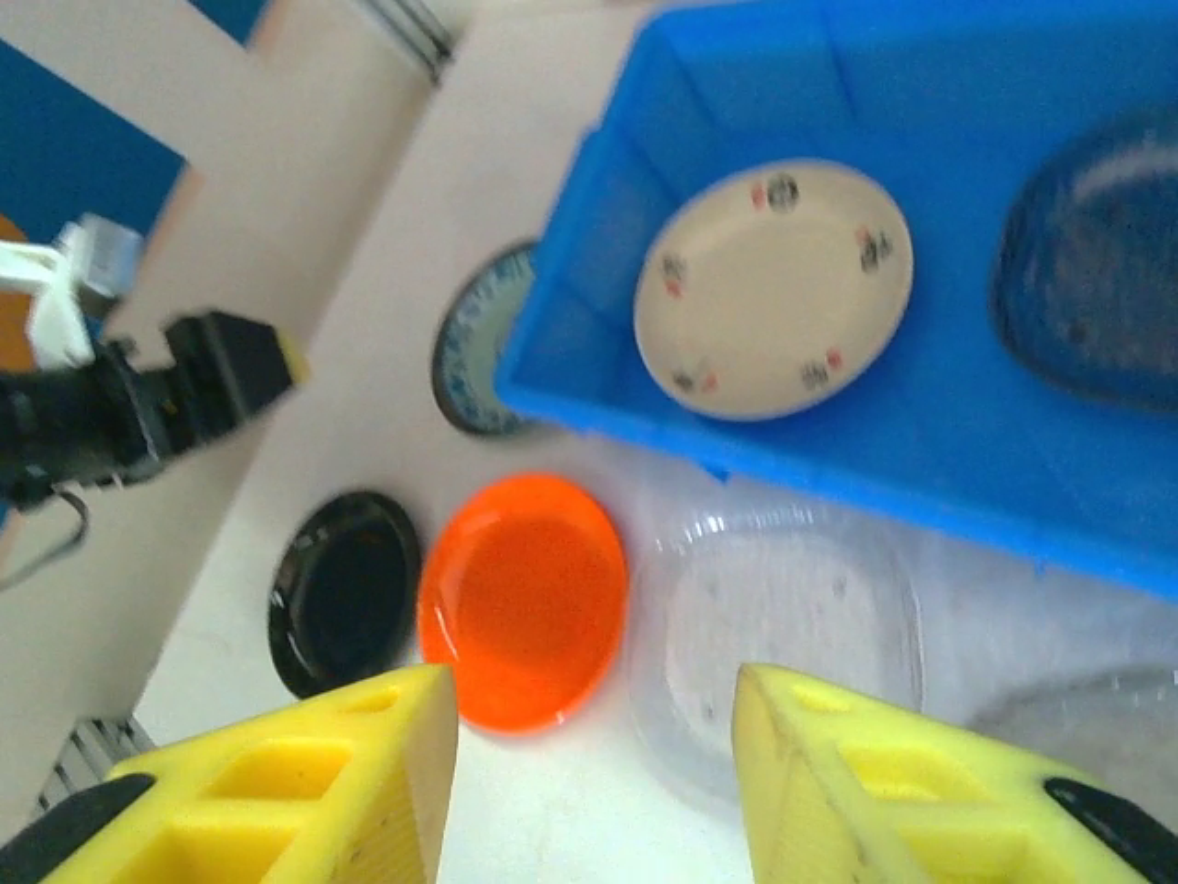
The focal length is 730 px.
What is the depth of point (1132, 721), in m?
0.278
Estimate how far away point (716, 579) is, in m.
0.384
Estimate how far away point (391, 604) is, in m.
0.485
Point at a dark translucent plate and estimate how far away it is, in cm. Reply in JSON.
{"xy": [1096, 258], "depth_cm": 32.6}
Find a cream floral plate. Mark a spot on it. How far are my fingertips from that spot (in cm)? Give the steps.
Where the fingertips would meet: at (595, 701), depth ≈ 9.4 cm
Cream floral plate: at (773, 284), depth ≈ 40.2 cm
Ahead = object depth - fingertip depth = 40.2 - 9.4 = 30.8 cm
Right of the fingertips ≈ 10.4 cm
Down from the fingertips ≈ -12.1 cm
Straight-line distance = sqrt(ahead^2 + right^2 + down^2) = sqrt(30.8^2 + 10.4^2 + (-12.1)^2) = 34.7 cm
